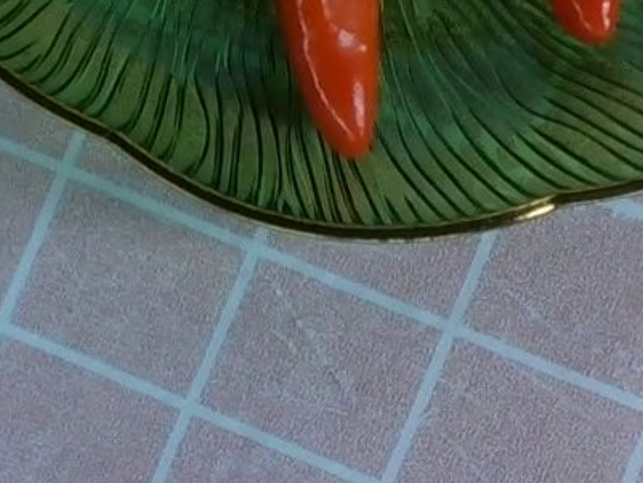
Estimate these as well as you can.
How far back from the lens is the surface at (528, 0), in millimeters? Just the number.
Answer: 344
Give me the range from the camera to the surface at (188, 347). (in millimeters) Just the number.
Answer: 340
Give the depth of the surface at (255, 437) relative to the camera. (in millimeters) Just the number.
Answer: 339
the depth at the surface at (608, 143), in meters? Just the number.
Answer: 0.323
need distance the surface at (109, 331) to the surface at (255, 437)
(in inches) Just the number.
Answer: 1.7
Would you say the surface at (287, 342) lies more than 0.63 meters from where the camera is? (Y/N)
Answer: N
